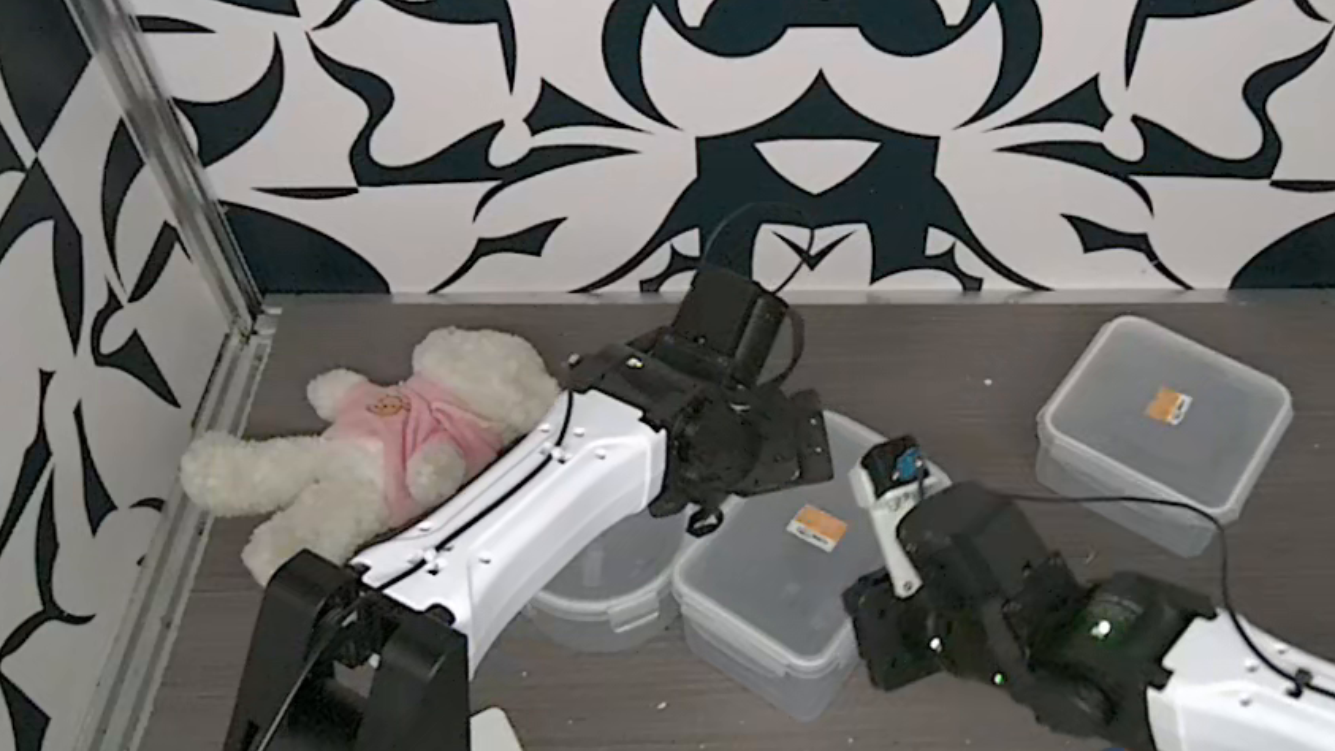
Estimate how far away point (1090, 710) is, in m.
0.581
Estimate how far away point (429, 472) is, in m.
0.957
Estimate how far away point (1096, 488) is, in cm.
102.2
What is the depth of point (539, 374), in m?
1.074
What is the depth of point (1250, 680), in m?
0.543
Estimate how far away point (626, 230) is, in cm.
120.1
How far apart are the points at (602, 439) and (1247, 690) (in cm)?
33.0
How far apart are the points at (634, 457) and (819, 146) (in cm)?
58.9
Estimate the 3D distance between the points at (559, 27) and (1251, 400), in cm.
68.7
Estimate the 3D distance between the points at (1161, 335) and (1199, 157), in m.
0.183
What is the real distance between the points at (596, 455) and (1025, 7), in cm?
64.0
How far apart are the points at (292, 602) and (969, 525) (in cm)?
32.4
